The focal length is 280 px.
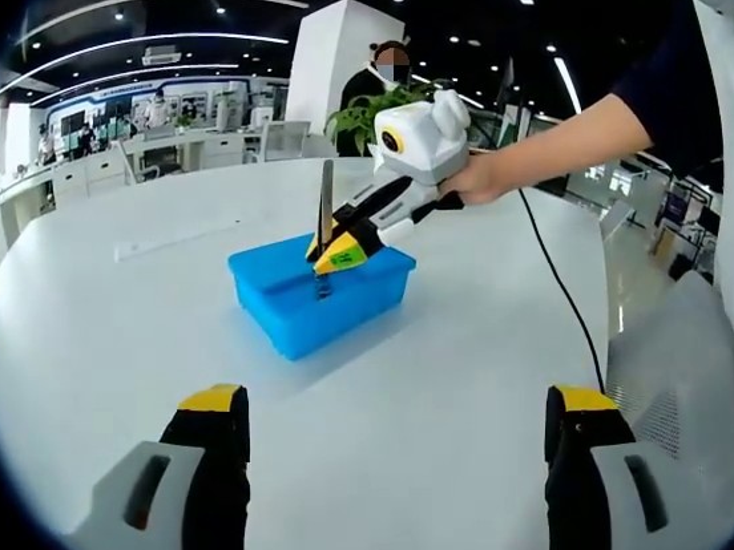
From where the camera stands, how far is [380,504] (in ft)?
0.424

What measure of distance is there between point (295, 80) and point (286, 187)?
337.8 cm

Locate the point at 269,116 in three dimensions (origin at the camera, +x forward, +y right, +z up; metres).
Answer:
(2.958, -1.272, 1.954)

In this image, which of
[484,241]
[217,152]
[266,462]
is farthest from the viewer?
[217,152]

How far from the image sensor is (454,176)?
24.6cm

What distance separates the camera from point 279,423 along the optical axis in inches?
6.83

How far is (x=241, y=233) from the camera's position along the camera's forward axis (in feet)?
1.403

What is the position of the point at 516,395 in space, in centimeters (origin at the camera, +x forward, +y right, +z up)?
(20.9, 13.0, -11.0)

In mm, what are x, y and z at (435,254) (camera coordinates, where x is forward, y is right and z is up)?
(445, 111, 33)

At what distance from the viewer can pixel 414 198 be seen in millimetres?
241

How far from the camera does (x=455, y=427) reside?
7.20 inches

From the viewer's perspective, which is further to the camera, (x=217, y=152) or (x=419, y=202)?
(x=217, y=152)

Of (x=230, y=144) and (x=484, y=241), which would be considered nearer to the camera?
(x=484, y=241)

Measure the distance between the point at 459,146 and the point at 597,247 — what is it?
2.443 ft

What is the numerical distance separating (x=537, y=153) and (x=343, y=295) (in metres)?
0.233

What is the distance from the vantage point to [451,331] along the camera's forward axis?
11.13 inches

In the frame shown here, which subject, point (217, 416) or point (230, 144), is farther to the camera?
point (230, 144)

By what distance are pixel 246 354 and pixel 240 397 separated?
5.62 inches

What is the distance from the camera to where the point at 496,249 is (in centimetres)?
50.1

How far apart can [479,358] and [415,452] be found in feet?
0.403

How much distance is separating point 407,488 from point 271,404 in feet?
0.369

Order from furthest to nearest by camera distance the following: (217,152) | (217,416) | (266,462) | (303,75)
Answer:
(303,75) > (217,152) > (266,462) > (217,416)

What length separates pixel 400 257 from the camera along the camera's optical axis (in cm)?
30.8
